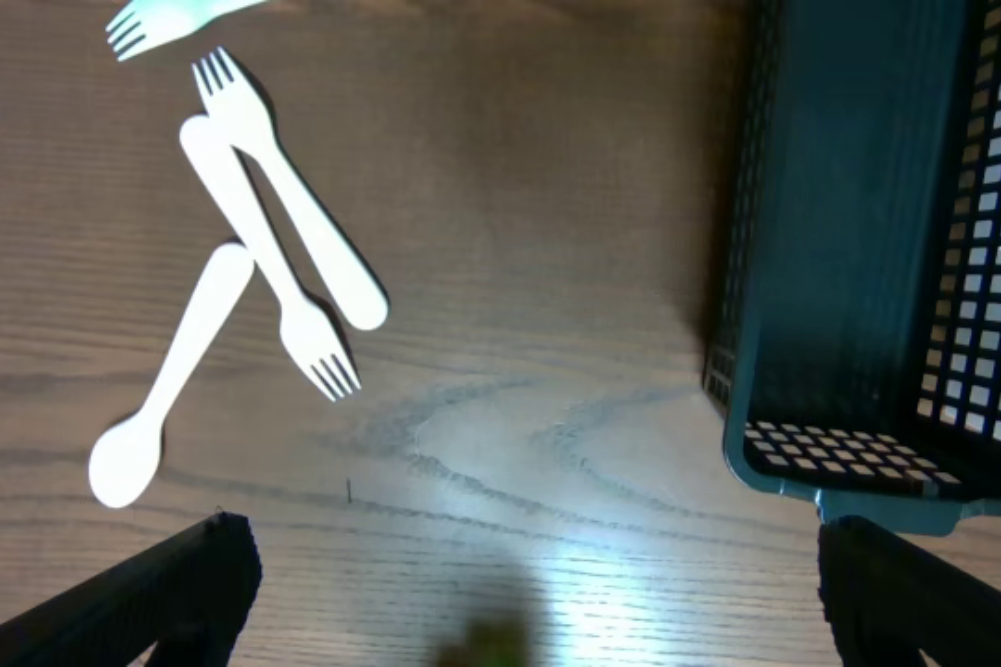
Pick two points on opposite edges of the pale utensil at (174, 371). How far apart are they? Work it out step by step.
Actual size ≈ 16.1 cm
Edge pixels: (100, 501), (244, 249)
Apparent size = sqrt((244 - 100)^2 + (501 - 249)^2) = 290 px
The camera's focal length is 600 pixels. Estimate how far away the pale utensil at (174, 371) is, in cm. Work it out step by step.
Depth = focal length * actual size / apparent size = 600 * 16.1 / 290 = 33.3 cm
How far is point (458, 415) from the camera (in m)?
0.319
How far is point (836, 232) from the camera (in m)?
0.306
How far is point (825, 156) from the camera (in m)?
0.302
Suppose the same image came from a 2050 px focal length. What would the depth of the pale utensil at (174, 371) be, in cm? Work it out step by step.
Depth = focal length * actual size / apparent size = 2050 * 16.1 / 290 = 113.8 cm
